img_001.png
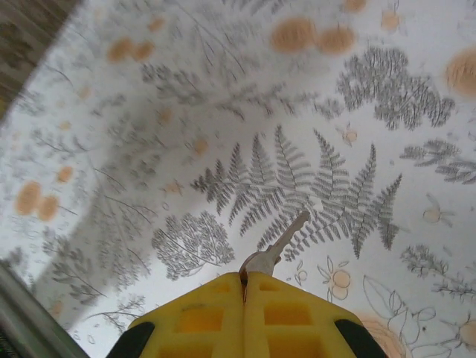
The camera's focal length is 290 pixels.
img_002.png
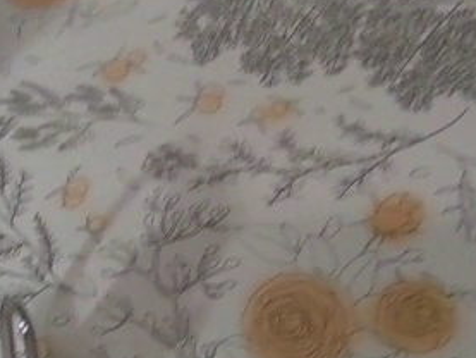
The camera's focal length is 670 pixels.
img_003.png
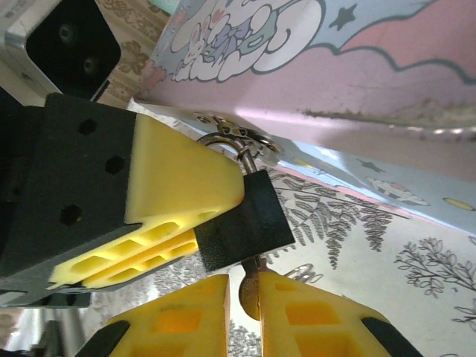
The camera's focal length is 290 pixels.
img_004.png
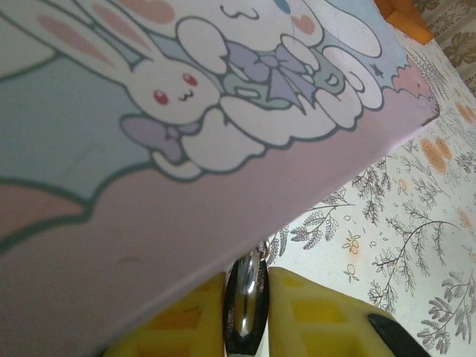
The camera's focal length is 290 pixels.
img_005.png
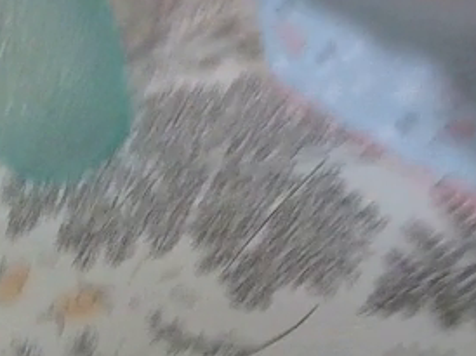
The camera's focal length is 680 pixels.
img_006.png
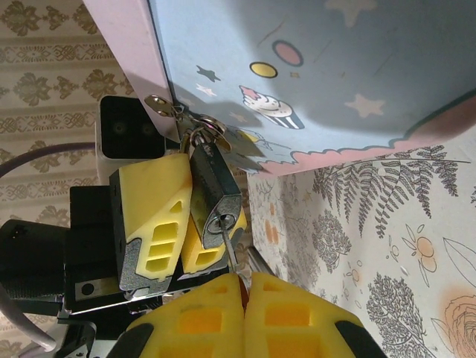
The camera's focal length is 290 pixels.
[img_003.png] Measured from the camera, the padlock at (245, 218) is 10 cm away.
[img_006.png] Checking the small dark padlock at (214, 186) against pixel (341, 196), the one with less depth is the small dark padlock at (214, 186).
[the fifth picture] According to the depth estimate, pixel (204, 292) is 22 cm from the camera.
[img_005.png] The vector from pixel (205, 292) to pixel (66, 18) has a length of 10 cm.
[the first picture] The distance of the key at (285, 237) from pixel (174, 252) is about 9 cm.
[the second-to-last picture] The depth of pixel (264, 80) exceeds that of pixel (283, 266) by 5 cm.
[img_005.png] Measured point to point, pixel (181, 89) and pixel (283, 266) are 9 cm apart.
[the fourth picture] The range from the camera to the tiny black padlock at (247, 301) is 7 cm.
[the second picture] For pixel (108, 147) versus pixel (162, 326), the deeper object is pixel (108, 147).
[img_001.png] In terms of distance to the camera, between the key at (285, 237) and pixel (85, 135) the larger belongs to pixel (85, 135).
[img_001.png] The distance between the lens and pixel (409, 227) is 18 cm.
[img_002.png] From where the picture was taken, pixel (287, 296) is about 25 cm away.
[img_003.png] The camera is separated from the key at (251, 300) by 10 cm.
